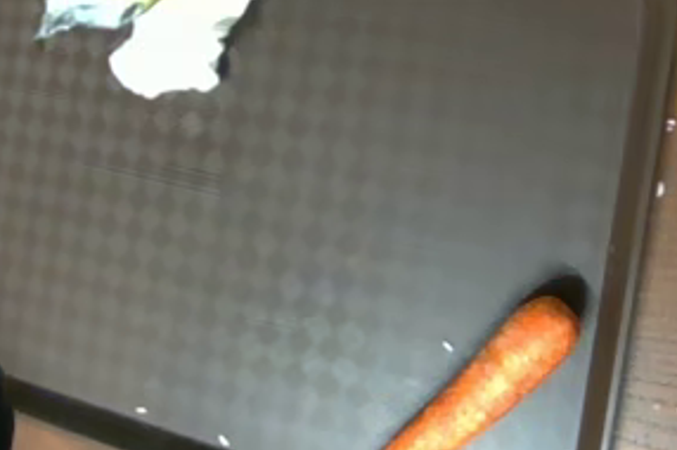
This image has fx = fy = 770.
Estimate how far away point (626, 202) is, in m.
0.33
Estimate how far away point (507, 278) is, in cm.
34.9
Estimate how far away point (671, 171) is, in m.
0.33
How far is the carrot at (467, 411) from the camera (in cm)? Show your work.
Actual size ~ 2.3 cm
Edge pixels: (445, 389), (485, 430)
Size in the image = sqrt((485 - 445)**2 + (430 - 389)**2) = 57 px
Depth = focal length * actual size / size in the image = 770 * 2.3 / 57 = 31.1 cm
